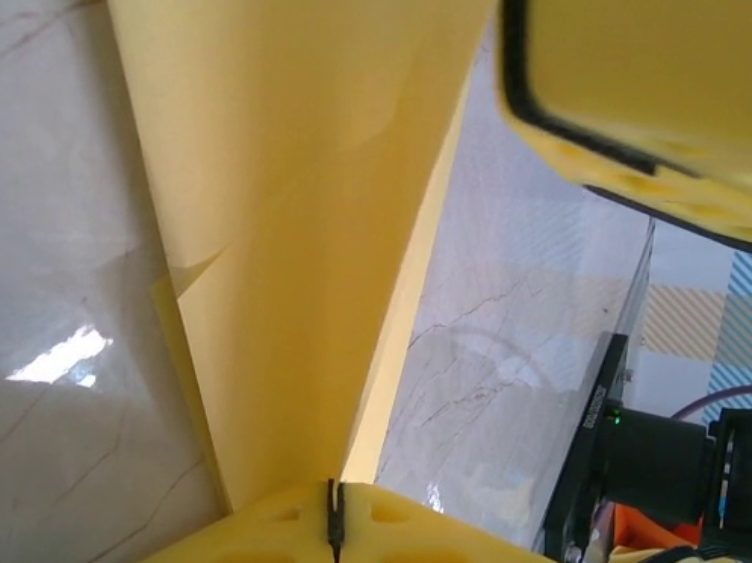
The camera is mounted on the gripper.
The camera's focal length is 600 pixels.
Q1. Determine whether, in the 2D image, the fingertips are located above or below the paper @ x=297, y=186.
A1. The fingertips appear below the paper @ x=297, y=186 in the 2D image.

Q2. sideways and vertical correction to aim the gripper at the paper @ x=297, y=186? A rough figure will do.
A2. Approximately 5 mm left and 51 mm up.

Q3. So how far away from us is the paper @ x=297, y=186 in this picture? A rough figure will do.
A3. Around 77 mm.

